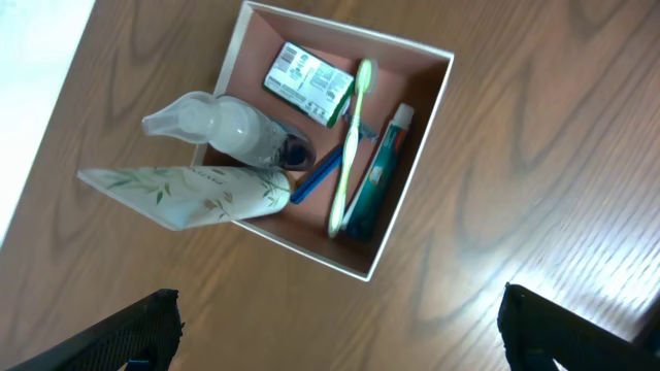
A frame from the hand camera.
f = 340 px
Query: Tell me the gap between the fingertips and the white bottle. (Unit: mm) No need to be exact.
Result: About 187 mm.
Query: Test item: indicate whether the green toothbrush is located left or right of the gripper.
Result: It's right for the green toothbrush.
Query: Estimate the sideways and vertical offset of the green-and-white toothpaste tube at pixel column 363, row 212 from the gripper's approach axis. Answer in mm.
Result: The gripper should go 32 mm to the right and 106 mm down.
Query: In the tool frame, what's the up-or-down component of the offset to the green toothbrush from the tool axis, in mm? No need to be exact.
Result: 29 mm up in the wrist view.
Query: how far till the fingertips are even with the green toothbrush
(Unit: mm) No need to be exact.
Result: Close to 281 mm.
